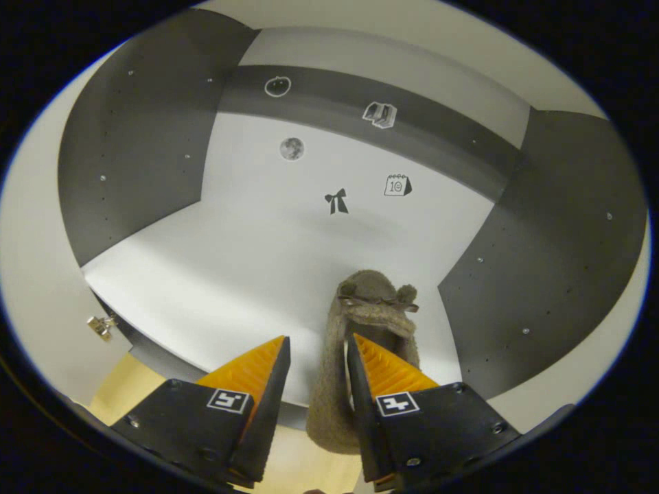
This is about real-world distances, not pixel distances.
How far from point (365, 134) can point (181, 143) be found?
275mm

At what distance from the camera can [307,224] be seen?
366 mm

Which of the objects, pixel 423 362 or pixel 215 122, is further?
pixel 215 122

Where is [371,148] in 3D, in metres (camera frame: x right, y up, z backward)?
(0.061, 0.160, -0.282)

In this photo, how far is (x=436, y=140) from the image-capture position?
0.827 ft

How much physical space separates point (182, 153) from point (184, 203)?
109 millimetres

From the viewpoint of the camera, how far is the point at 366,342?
0.424 ft

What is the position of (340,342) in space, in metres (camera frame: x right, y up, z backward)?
(0.008, -0.076, -0.142)

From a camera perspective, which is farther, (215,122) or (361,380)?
(215,122)

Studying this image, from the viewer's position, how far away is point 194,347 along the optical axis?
146 millimetres

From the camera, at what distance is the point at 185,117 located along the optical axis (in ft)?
0.695

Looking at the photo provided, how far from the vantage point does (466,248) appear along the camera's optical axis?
1.057 feet

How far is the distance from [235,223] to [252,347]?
10.10 inches

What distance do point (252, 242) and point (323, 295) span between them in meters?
0.145

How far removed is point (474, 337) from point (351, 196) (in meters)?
0.289

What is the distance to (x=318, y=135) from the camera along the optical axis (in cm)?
28.5

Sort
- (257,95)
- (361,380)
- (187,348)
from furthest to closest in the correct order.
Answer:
(257,95)
(187,348)
(361,380)

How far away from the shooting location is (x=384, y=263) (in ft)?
1.222

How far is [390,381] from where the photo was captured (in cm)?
8.5

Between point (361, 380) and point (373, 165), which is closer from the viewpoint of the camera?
point (361, 380)

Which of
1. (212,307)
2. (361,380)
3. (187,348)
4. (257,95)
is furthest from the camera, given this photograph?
(257,95)

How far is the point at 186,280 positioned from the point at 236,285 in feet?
0.203

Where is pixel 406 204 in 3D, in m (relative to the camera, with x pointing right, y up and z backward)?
(0.118, 0.073, -0.315)
